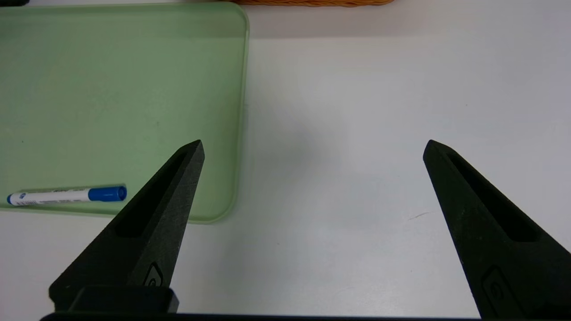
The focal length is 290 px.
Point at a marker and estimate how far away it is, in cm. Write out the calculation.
Pixel: (67, 195)
Endpoints: (6, 198), (127, 193)
Size in pixels = sqrt((127 - 6)^2 + (198 - 193)^2) = 121 px
Actual size: about 15.3 cm
Depth = focal length * actual size / size in pixels = 290 * 15.3 / 121 = 36.7 cm
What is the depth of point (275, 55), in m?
0.353
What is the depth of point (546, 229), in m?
0.293
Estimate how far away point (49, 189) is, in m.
0.355
